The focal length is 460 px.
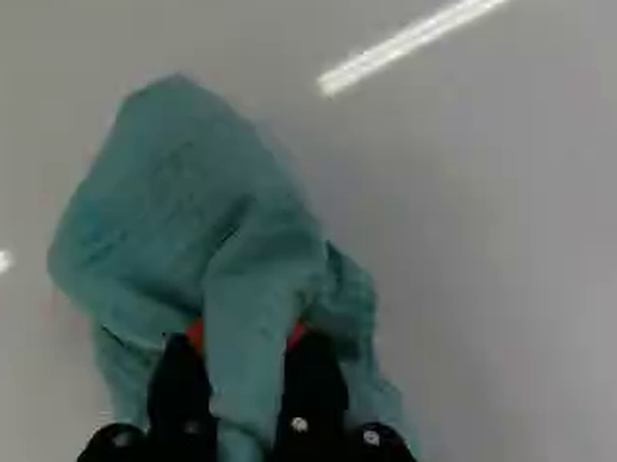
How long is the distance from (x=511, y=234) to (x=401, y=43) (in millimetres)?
102

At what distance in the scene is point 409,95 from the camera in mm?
226

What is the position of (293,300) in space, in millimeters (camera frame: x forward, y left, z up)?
(162, 6, -24)

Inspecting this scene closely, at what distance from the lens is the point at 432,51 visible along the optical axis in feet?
0.751

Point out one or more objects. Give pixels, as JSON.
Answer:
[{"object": "towel", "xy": [184, 186]}]

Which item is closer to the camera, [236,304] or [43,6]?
[236,304]

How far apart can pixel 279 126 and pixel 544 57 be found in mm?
124

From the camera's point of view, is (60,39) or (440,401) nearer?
(440,401)

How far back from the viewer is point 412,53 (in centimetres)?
22.9

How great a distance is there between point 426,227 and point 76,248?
150 millimetres

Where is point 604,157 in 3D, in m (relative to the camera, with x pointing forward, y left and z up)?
(0.220, -0.127, 0.032)

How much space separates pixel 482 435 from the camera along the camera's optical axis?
203 millimetres

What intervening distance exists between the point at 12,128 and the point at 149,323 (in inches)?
5.74

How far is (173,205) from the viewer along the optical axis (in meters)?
0.176

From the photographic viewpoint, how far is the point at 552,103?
224 millimetres

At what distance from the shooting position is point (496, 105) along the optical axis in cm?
22.5

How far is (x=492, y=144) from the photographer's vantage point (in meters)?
0.222

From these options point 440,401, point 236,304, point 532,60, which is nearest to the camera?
point 236,304
